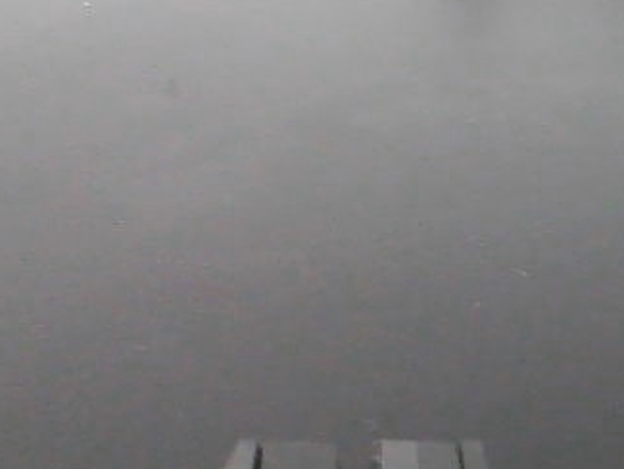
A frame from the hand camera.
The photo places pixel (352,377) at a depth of 337 millimetres.
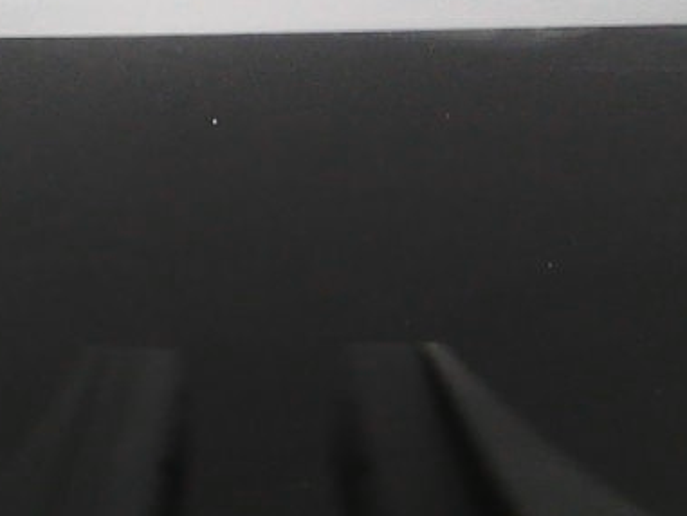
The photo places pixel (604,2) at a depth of 697 millimetres.
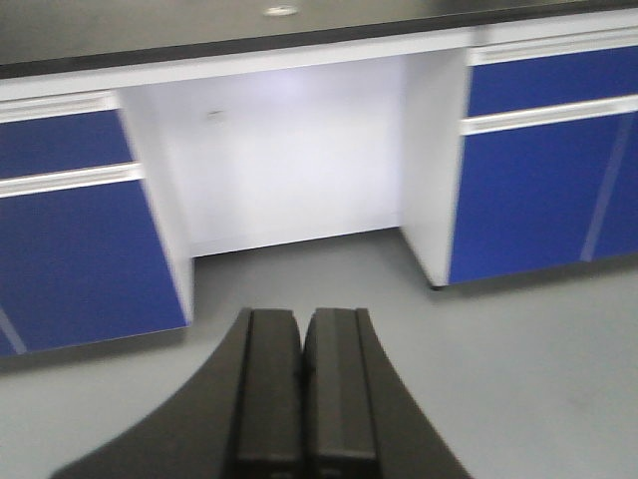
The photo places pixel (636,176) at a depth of 1111 millimetres.
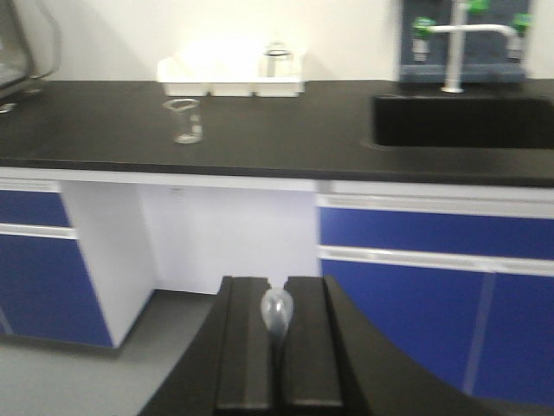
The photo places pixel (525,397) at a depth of 1097 millimetres.
